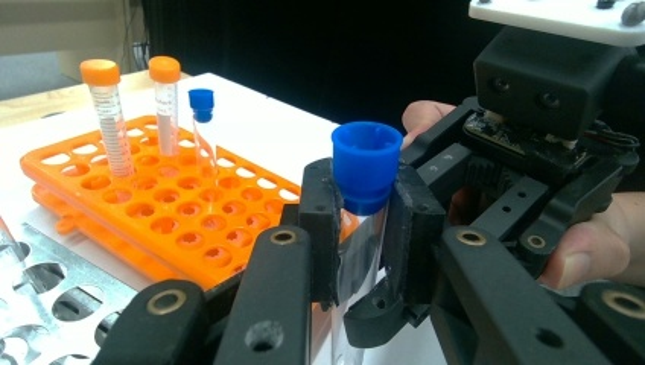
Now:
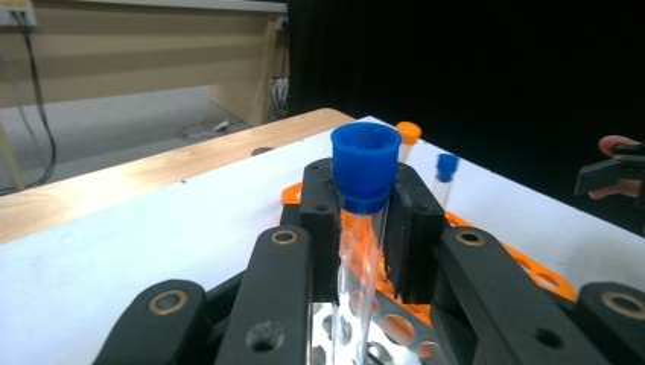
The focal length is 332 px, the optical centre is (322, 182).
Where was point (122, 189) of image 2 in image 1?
out of view
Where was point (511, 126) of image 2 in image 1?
[376, 82]
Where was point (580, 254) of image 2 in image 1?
hidden
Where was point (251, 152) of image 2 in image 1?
[41, 119]
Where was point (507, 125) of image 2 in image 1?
[372, 81]
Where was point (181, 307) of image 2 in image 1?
on the gripper
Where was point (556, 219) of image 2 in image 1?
hidden
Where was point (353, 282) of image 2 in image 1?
moved
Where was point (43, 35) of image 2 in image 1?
out of view
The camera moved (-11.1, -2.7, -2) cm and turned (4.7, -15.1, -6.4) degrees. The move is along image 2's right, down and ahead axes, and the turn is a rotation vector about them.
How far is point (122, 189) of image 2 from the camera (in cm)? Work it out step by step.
Match in image 1: out of view, so can't triangulate
Depth by eye ~ 38.6 cm
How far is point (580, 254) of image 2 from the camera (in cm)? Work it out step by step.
Match in image 1: hidden, so can't triangulate
Depth by eye ~ 38.7 cm
